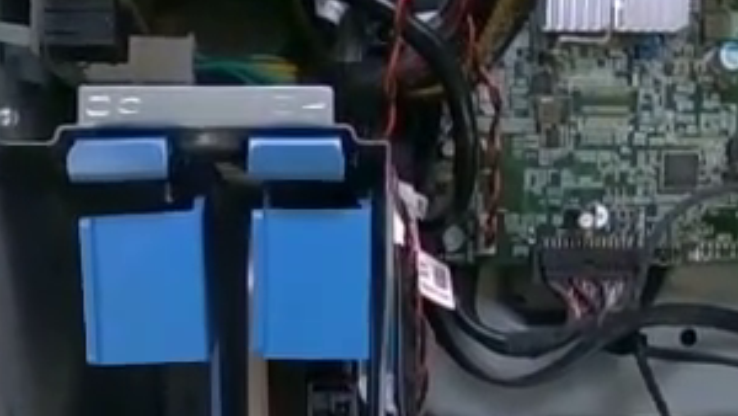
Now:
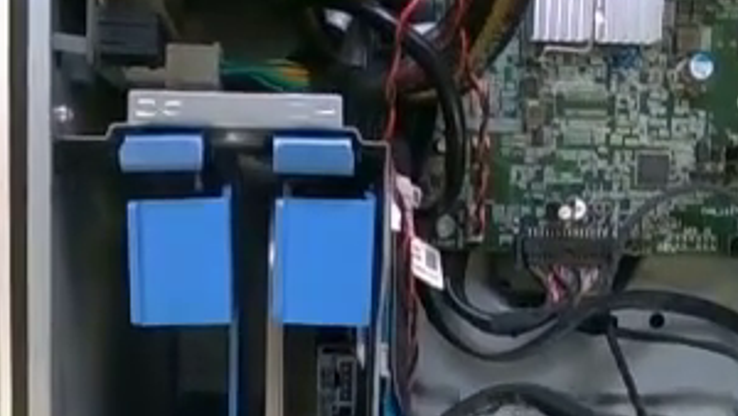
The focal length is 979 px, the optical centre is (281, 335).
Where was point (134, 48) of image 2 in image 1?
[88, 38]
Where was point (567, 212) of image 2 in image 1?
[587, 220]
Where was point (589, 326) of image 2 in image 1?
[616, 345]
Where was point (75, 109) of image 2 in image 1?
[22, 112]
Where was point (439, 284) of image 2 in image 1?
[449, 303]
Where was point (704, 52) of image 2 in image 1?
[735, 40]
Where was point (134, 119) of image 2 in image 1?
[85, 120]
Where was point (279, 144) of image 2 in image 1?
[255, 144]
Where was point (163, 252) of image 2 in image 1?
[122, 276]
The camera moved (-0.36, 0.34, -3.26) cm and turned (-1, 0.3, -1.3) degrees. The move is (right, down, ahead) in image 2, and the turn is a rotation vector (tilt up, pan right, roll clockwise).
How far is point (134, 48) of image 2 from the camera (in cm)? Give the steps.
In image 1: (88, 38)
Lens distortion: small
With the camera's turn undone = (88, 38) rotated by (1, -0.3, 1.3) degrees = (89, 15)
Shift in x = 89 - 134 = -45 px
Pixels from centre = 89 - 281 = -192 px
Depth = (focal length · move right - pixels from centre · move ahead) / shift = (979 · (-0.36) - (-192) · (-3.26)) / (-45) = (-352.44 - 625.92) / (-45) = -978.36 / (-45) = 21.7 cm
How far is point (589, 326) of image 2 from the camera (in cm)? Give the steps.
In image 1: (616, 345)
Lens distortion: small
With the camera's turn undone = (616, 345) rotated by (1, -0.3, 1.3) degrees = (610, 335)
Shift in x = 610 - 589 = 21 px
Pixels from centre = 610 - 281 = 329 px
Depth = (focal length · move right - pixels from centre · move ahead) / shift = (979 · (-0.36) - 329 · (-3.26)) / 21 = (-352.44 - (-1072.54)) / 21 = 720.1 / 21 = 34.3 cm
